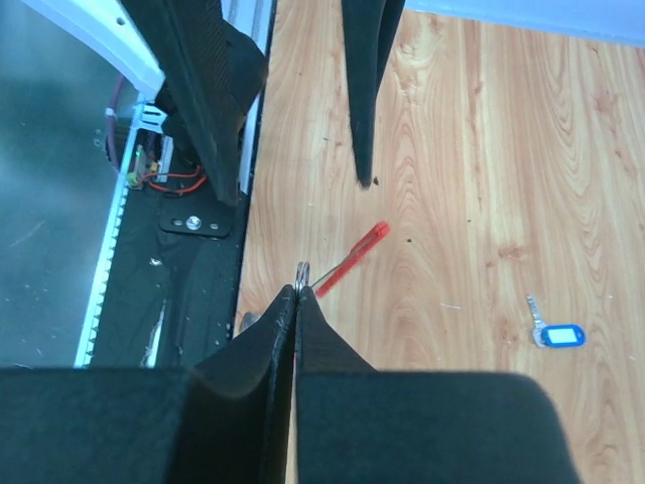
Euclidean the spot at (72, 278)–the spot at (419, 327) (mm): 332
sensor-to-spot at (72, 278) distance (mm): 393
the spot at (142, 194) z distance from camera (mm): 426
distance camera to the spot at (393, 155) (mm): 487
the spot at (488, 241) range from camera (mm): 471
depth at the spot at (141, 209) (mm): 421
